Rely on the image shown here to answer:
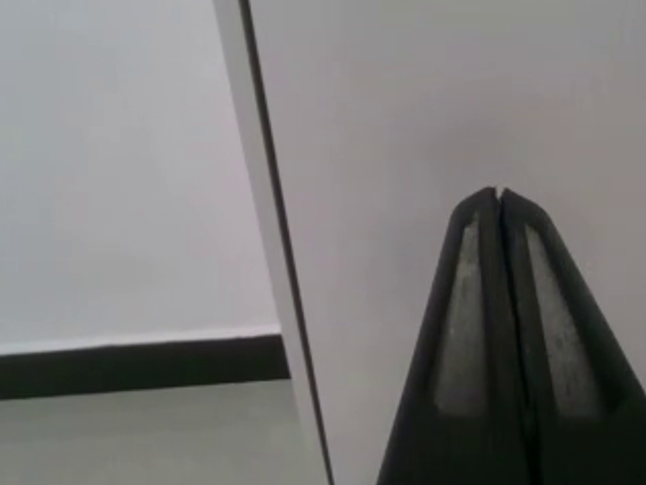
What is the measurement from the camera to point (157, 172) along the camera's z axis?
0.640 m

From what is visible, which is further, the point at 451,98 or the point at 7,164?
the point at 7,164

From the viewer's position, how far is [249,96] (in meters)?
0.255

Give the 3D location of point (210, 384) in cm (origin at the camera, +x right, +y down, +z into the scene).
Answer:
(-12.4, 16.2, 80.7)

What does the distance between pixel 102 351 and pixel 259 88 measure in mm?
592

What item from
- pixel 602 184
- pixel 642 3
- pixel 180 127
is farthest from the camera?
pixel 180 127

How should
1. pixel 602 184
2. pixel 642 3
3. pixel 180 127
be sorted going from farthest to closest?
pixel 180 127 > pixel 602 184 > pixel 642 3

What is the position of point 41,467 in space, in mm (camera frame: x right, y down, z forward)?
(-288, 236, 767)

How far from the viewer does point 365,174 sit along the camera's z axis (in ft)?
0.923

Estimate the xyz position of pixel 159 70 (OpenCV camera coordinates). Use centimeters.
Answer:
(-12.8, -14.0, 57.5)

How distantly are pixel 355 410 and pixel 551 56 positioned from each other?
22.3 cm

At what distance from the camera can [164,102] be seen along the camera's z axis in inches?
23.40

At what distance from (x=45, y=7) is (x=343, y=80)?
1.248 ft

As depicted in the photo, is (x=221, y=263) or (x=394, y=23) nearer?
(x=394, y=23)

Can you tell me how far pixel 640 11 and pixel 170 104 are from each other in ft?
1.424

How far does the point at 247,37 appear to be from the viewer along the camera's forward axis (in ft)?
0.797

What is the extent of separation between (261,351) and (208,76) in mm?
328

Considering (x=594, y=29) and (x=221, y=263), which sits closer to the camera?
(x=594, y=29)

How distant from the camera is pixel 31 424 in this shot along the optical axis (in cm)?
80.7

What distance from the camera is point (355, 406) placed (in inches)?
14.89

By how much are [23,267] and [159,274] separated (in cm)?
12.9

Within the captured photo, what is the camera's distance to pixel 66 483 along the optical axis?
0.751 meters

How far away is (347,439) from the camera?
0.396 metres
